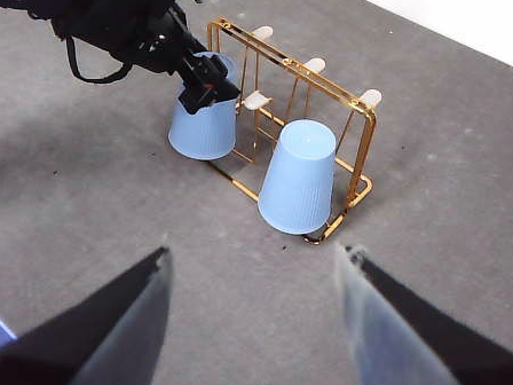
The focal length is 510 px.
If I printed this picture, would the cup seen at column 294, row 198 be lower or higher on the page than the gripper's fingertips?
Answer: Higher
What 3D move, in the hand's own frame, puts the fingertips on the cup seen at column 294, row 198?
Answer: Right by 3.2 cm; down by 15.4 cm; forward by 35.9 cm
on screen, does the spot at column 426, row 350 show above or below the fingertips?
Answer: Below
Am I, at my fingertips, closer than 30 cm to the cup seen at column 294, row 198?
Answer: No
